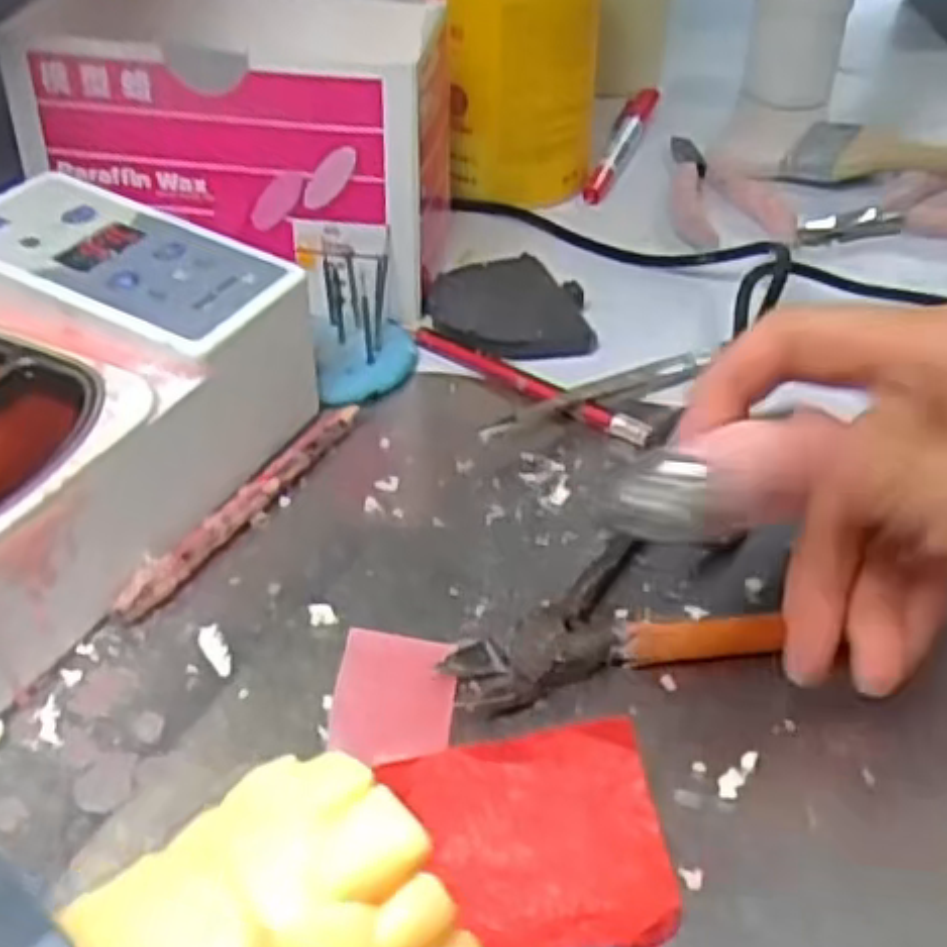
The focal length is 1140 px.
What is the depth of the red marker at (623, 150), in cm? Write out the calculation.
Edges: (650, 87), (588, 204)
Real size parallel to the image plane ≈ 7.0 cm
Size in the image = √((650 − 588)² + (204 − 87)²) = 132 px
Distance from the camera = focal length × real size / size in the image = 1140 × 7.0 / 132 = 60.5 cm
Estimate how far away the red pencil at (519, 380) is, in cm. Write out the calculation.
Edges: (415, 339), (648, 438)
Real size parallel to the image plane ≈ 9.3 cm
Size in the image = √((648 − 415)² + (438 − 339)²) = 253 px
Distance from the camera = focal length × real size / size in the image = 1140 × 9.3 / 253 = 41.9 cm
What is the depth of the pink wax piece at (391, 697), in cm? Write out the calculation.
Edges: (378, 631), (378, 766)
Real size parallel to the image plane ≈ 3.5 cm
Size in the image = 766 − 631 = 135 px
Distance from the camera = focal length × real size / size in the image = 1140 × 3.5 / 135 = 29.6 cm
